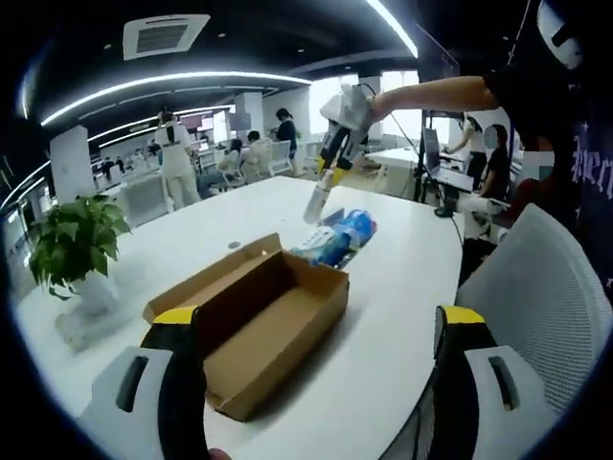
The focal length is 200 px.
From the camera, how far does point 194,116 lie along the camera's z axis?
2635mm

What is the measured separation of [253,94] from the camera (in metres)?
5.804

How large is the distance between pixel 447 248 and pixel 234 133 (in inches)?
154.53

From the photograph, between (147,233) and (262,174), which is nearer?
(147,233)

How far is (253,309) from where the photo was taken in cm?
35.3

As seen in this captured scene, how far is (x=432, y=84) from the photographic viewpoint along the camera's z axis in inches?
10.56

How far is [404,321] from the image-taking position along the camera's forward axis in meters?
0.323

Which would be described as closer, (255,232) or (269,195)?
(255,232)

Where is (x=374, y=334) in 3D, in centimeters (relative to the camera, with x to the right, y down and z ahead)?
(10.3, 19.7, 30.7)

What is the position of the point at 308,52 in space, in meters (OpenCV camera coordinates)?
(-0.173, -4.117, 3.638)

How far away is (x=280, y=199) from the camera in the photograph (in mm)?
939

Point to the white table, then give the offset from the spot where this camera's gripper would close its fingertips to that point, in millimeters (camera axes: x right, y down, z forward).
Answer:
(402, 287), offset (196, 93, 284)

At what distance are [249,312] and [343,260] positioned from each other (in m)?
0.263

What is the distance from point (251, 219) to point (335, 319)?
542mm

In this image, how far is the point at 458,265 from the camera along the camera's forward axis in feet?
1.455

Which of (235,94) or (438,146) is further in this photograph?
(235,94)

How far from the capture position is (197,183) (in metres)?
2.677

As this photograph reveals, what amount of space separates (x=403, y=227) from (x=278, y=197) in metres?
0.589
